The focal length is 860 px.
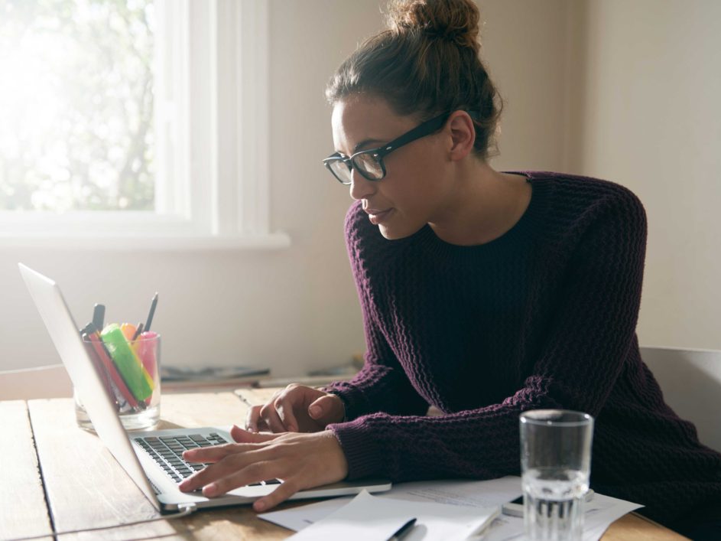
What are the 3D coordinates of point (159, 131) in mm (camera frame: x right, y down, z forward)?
(-603, -418, 2596)

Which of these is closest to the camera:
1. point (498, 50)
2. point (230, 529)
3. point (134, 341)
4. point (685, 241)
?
point (230, 529)

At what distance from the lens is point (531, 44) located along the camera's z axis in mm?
2790

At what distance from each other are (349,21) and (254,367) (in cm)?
108

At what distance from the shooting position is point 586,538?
2.65 ft

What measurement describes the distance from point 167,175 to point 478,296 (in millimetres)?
1552

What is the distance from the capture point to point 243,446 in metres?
0.94

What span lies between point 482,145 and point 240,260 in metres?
1.37

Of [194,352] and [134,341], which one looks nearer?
[134,341]

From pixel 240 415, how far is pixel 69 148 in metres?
1.45

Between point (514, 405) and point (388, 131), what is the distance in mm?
416

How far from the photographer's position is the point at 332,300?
2674 mm

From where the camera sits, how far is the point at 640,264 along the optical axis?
1.18 metres

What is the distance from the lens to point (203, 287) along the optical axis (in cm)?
254

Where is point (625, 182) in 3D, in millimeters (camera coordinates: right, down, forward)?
(761, -252, 2459)

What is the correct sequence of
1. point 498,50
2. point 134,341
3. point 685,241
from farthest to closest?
point 498,50 → point 685,241 → point 134,341

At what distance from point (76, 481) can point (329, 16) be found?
190 cm

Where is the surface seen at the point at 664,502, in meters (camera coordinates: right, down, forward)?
(0.41, 0.32, 1.17)

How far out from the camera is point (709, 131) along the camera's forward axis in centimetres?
212

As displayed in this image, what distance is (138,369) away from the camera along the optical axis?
1.25 metres

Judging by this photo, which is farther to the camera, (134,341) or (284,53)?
(284,53)

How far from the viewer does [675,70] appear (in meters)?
2.24

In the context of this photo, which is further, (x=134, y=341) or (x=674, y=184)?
(x=674, y=184)
